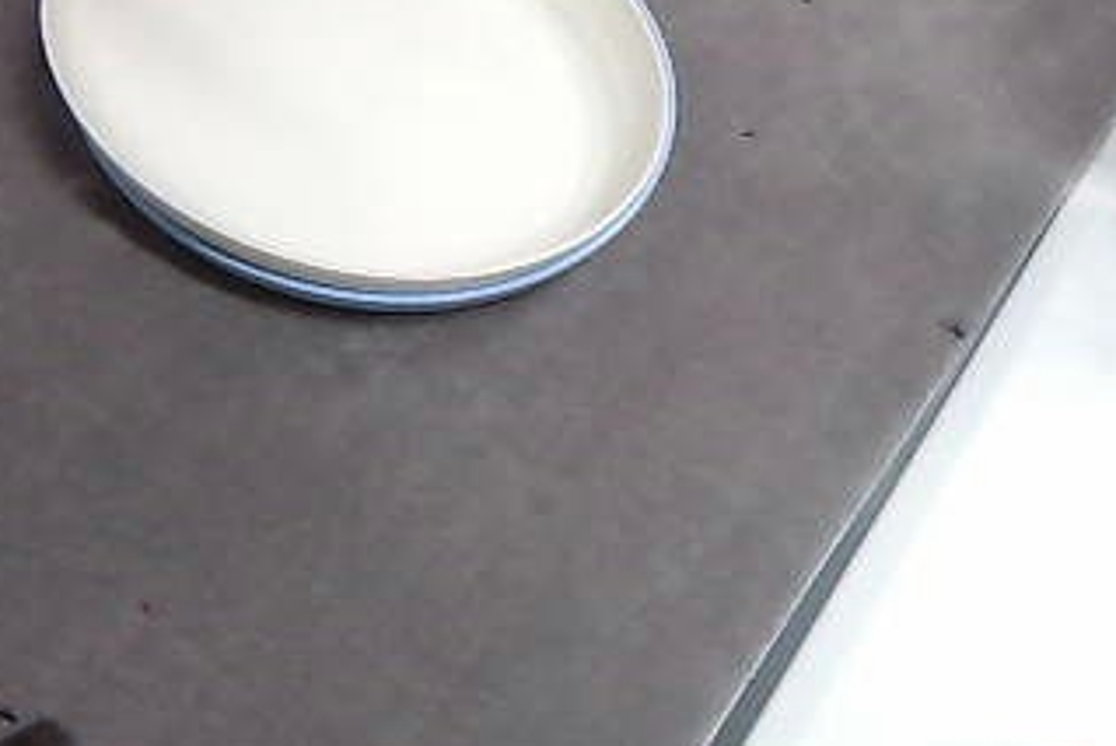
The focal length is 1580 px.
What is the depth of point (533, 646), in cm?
45.5
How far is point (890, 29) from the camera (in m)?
0.635
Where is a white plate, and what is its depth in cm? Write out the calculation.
Position in the image: (334, 50)
Endpoints: (44, 22), (674, 117)
Span in the image = √((674 − 44)² + (117 − 22)²) = 637 px
Physical span ≈ 20.6 cm
Depth = focal length × physical span / span in the image = 1580 × 20.6 / 637 = 51.1 cm
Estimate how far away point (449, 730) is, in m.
0.436
